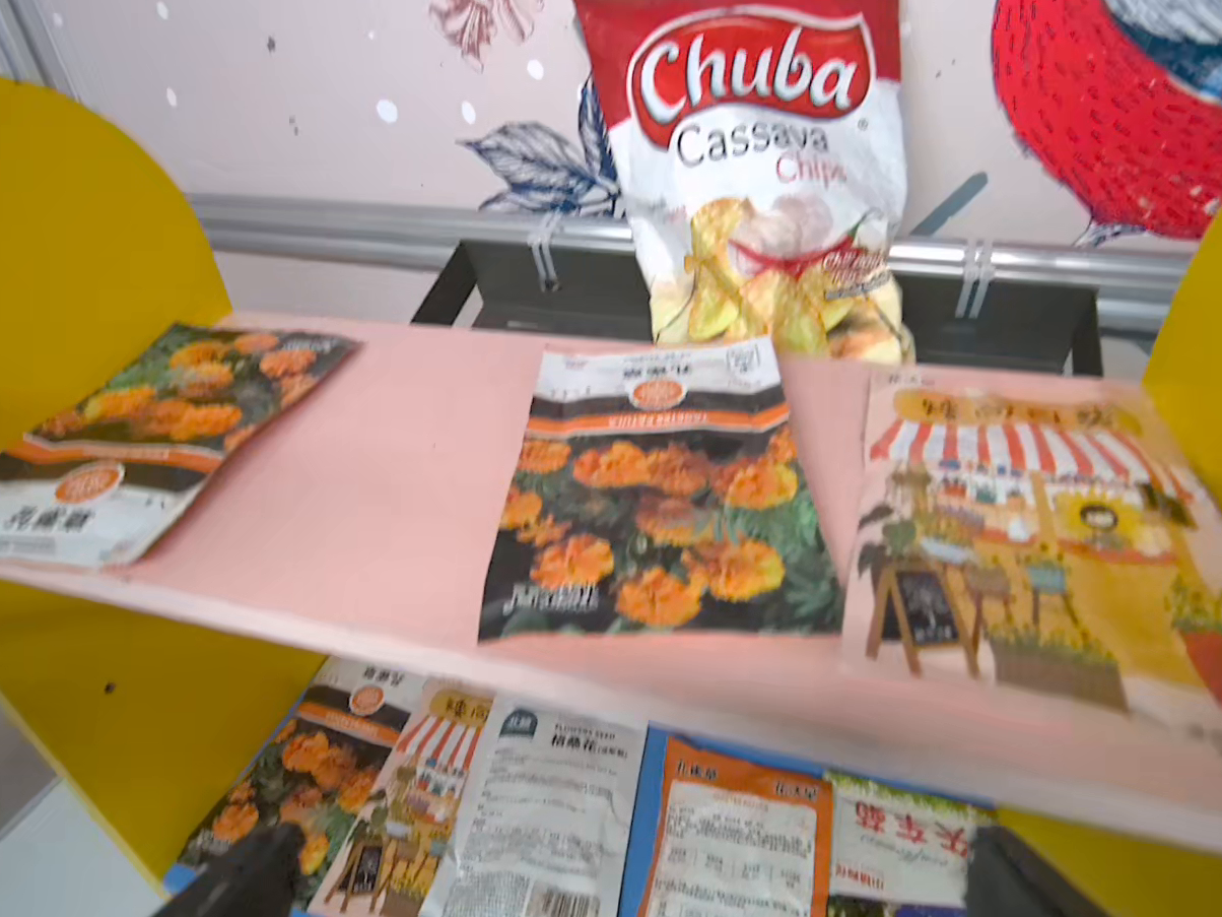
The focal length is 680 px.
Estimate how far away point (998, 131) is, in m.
0.41
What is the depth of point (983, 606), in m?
0.20
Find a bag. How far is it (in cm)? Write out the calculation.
Position in the image: (750, 67)
Opposite edges: (613, 156), (903, 148)
Apparent span = sqrt((903 - 613)**2 + (156 - 148)**2) = 290 px
True span ~ 16.1 cm
Depth = focal length * true span / apparent span = 680 * 16.1 / 290 = 37.8 cm
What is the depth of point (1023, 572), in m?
0.21
